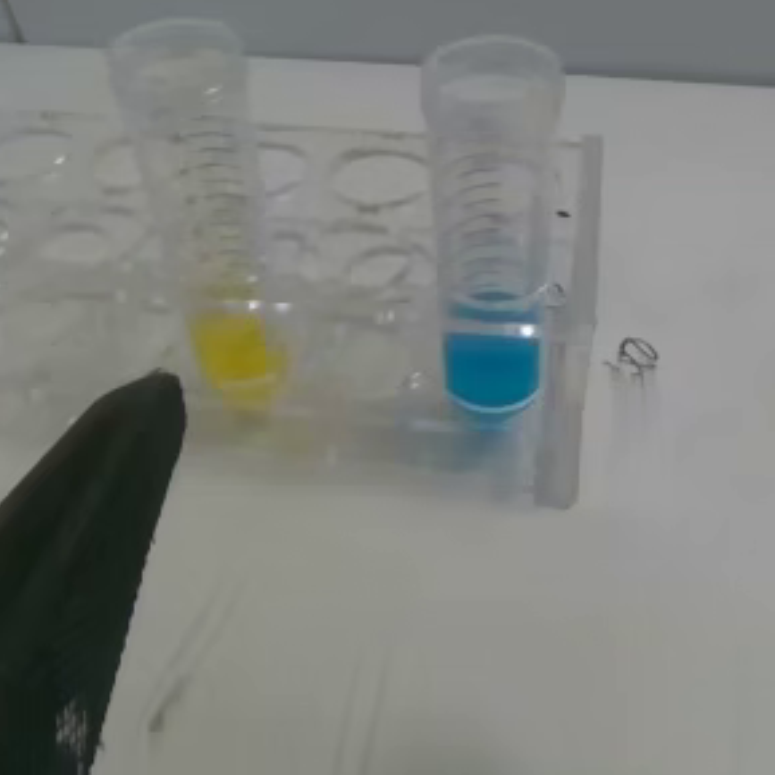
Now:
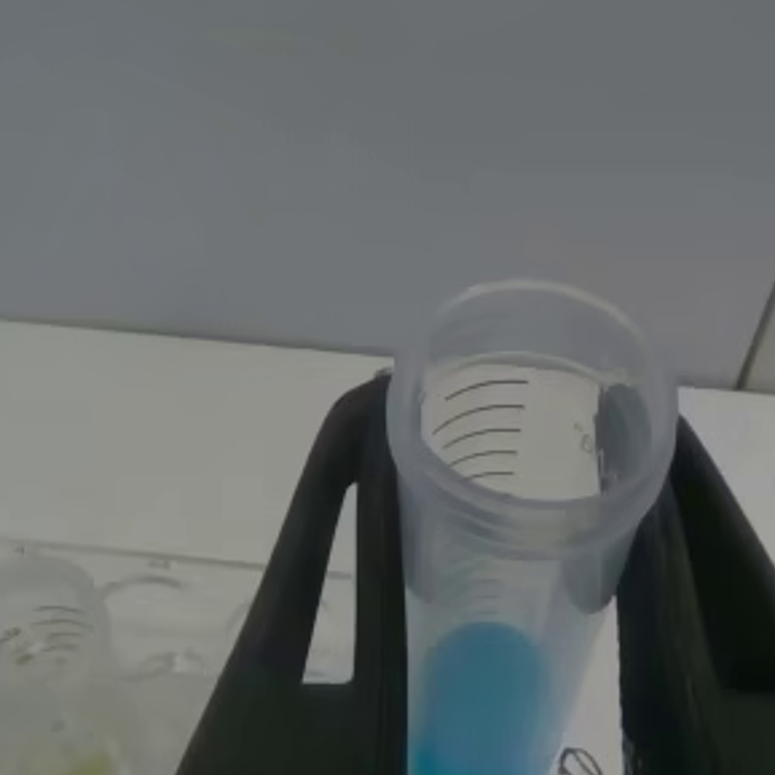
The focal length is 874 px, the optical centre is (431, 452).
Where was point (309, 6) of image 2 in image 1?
out of view
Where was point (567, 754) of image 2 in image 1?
[627, 342]
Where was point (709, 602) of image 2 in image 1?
on the gripper
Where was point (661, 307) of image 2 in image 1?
out of view
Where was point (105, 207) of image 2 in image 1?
out of view
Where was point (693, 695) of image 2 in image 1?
on the gripper
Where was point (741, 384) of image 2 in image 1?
out of view
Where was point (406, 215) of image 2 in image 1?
out of view
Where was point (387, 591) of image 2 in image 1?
on the gripper
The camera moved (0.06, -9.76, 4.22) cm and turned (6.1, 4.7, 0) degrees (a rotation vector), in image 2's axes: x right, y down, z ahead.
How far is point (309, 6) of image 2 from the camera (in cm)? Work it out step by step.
In image 1: out of view, so can't triangulate
Depth by eye ≈ 30.1 cm
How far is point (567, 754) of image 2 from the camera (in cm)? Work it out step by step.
In image 1: (627, 342)
Lens distortion: small
Without the rotation = (627, 342) rotated by (-6.1, -4.7, 0) degrees = (552, 437)
Shift in y = 437 − 754 = -317 px
Pixels from centre = 437 − 452 = -15 px
Depth = (focal length × move down − pixels from centre × move ahead) / shift = (874 × (-9.76) − (-15) × 4.22) / (-317) = (-8530.24 − (-63.3)) / (-317) = -8466.94 / (-317) = 26.7 cm
